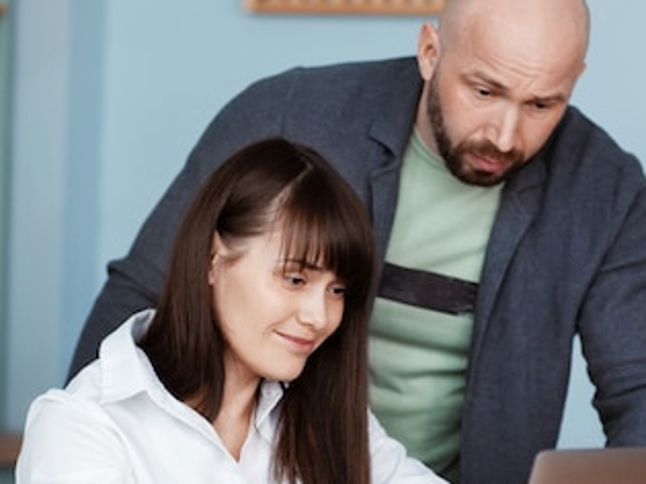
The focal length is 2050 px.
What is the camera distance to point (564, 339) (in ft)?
8.81

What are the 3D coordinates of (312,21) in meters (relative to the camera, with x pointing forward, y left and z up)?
(4.22, 0.02, 0.45)

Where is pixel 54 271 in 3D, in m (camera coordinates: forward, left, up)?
(4.32, 0.56, -0.06)

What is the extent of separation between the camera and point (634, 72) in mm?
3950

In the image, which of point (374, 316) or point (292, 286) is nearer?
point (292, 286)

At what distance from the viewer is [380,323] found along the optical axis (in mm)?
2670

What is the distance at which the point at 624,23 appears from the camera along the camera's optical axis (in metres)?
3.96

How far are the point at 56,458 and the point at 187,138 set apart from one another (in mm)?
2422

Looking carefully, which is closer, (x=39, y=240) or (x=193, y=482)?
(x=193, y=482)

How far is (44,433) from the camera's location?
6.46 ft

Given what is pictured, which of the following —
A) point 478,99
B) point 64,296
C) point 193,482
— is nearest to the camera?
point 193,482

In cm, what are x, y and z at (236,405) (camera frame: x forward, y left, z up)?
(218, 9, -17)

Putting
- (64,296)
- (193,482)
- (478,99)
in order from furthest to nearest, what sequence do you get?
(64,296) → (478,99) → (193,482)

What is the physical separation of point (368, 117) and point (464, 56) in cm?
28

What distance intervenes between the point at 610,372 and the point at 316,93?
0.54 metres

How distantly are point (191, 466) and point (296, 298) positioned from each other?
20cm

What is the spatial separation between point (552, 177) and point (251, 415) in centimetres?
67

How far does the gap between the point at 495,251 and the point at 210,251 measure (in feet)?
2.04

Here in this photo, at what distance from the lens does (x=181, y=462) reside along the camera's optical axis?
209cm

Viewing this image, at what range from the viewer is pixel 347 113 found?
273cm

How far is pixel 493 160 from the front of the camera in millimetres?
2507

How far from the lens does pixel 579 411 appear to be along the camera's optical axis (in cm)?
399

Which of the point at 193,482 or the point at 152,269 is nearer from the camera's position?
the point at 193,482
